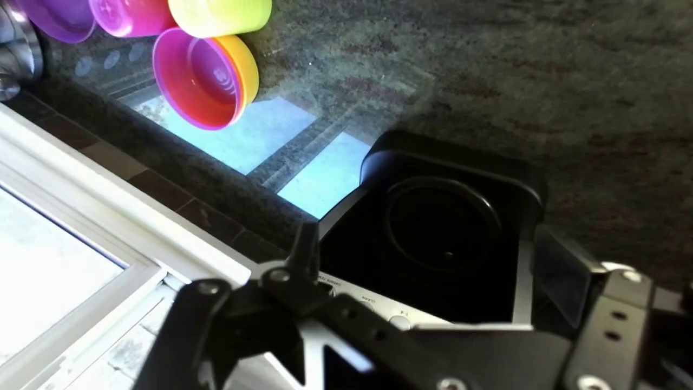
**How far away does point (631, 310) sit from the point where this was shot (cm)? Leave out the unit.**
9.4

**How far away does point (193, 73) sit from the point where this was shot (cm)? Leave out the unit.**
51.1

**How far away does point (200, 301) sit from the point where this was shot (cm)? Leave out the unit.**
10.2

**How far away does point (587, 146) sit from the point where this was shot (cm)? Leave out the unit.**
37.5

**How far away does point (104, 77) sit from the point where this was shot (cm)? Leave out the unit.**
62.3

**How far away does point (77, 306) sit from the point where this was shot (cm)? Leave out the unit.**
53.7

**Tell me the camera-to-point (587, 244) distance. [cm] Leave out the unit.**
42.5

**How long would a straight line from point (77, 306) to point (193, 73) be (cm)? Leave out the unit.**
35.0

